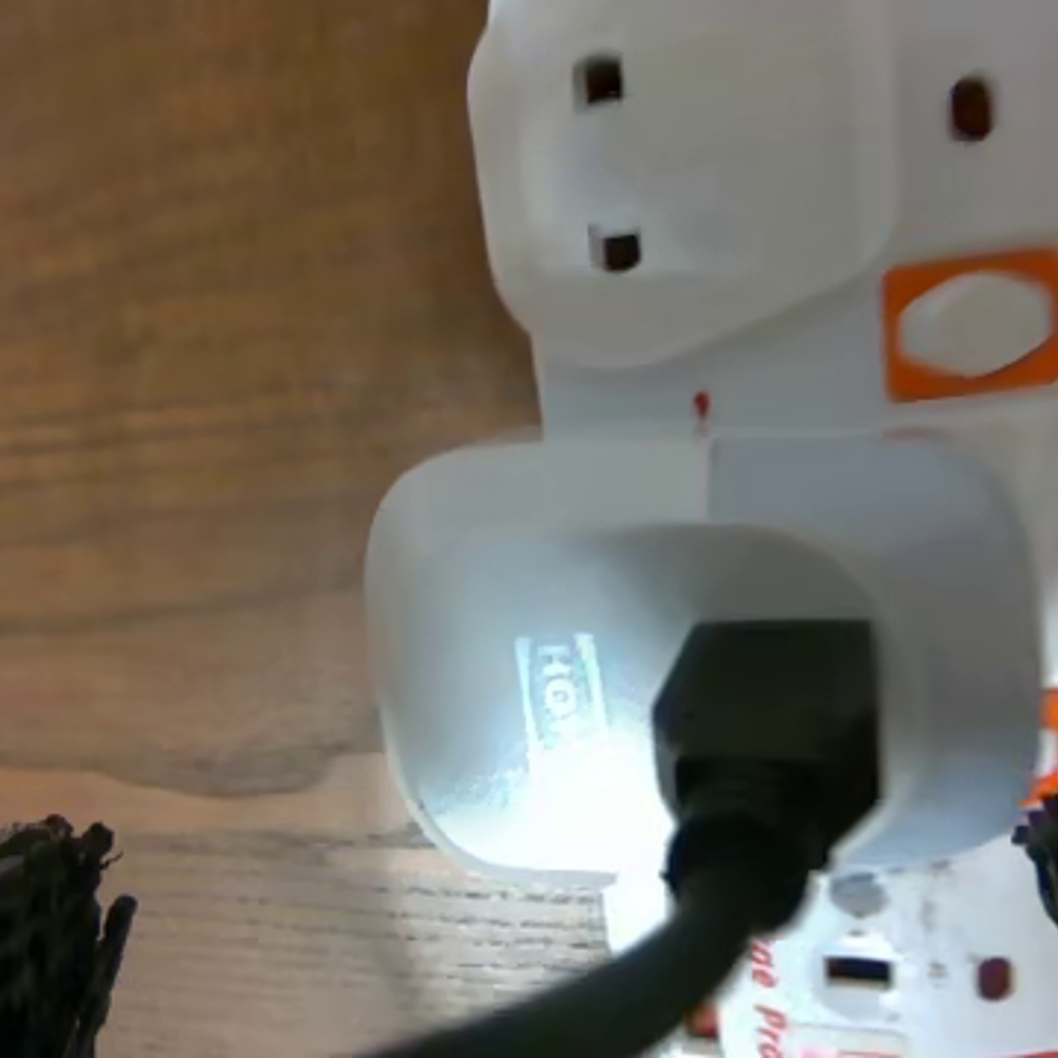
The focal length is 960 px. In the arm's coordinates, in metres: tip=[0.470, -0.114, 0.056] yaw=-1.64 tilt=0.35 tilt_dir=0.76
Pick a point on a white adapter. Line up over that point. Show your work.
White adapter: at (786, 189)
Spot straight below the gripper: (549, 836)
Error right in the image ~ 0.020 m
Error up in the image ~ 0.069 m
Image right, in the arm's axes = (cos(yaw), sin(yaw)) = (cos(-1.64), sin(-1.64)) = (-0.069, -0.998)
Image up, in the arm's axes = (-sin(yaw), cos(yaw)) = (0.998, -0.069)
Move = error right * image right + error up * image up = 0.020 * (-0.069, -0.998) + 0.069 * (0.998, -0.069) = (0.067, -0.025) m
Goal = tip + move = (0.470, -0.114) + (0.067, -0.025) = (0.537, -0.139) m
Length of the move = sqrt(0.067**2 + (-0.025)**2) = 0.072 m
Lined up before the move (within 0.02 m)? 0.072 >= 0.02, so no
